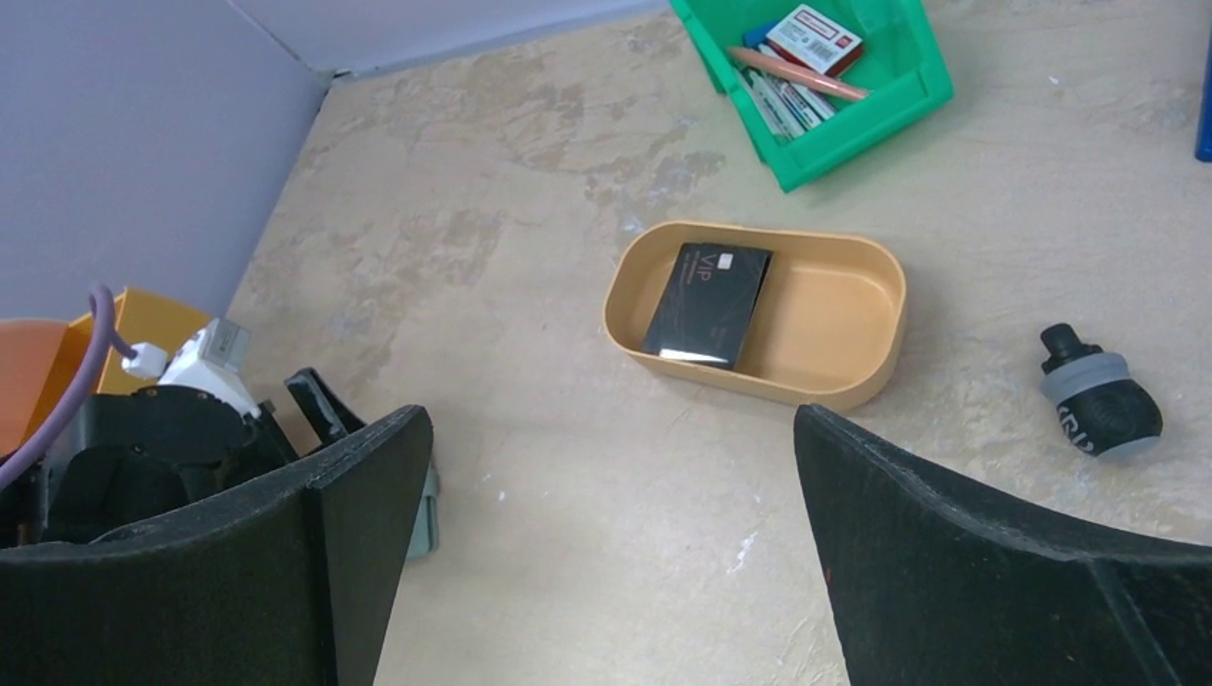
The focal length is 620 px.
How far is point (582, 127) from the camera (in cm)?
57.4
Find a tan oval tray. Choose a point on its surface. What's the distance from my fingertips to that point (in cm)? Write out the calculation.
Where the fingertips would meet: pixel (610, 417), depth: about 15.0 cm
Tan oval tray: pixel (826, 327), depth: about 39.4 cm
Forward = object depth - fingertip depth = 39.4 - 15.0 = 24.4 cm
Right of the fingertips: about 13.4 cm
Down from the fingertips: about -3.1 cm
Distance = sqrt(forward^2 + right^2 + down^2) = sqrt(24.4^2 + 13.4^2 + (-3.1)^2) = 28.0 cm
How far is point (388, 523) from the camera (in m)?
0.122
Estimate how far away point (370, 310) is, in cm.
61.7
